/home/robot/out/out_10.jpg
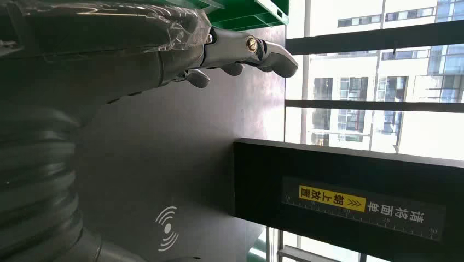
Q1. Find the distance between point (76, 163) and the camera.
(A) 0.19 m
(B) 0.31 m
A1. A

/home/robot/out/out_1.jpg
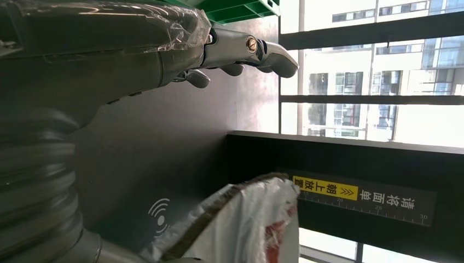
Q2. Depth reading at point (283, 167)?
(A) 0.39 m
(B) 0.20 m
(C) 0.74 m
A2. A

